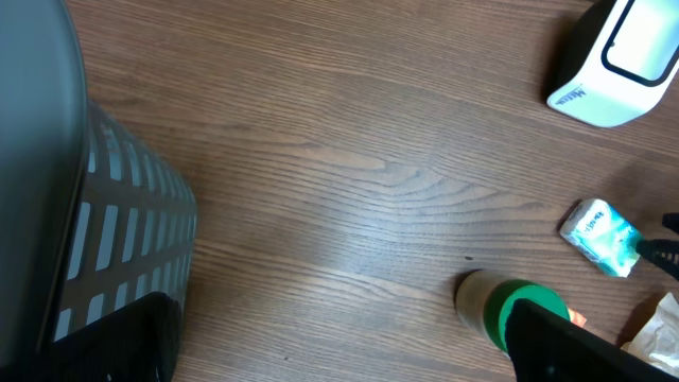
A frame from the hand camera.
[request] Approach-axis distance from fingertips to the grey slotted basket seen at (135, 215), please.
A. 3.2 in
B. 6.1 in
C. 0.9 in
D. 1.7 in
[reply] A
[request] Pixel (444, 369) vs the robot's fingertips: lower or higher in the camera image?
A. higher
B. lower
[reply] B
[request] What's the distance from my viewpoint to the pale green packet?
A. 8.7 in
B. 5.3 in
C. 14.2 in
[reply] C
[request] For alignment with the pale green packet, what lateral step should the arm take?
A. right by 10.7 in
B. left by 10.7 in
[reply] A
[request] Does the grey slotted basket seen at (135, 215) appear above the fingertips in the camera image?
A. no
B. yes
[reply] B
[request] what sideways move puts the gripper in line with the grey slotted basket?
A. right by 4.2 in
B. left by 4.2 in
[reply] B
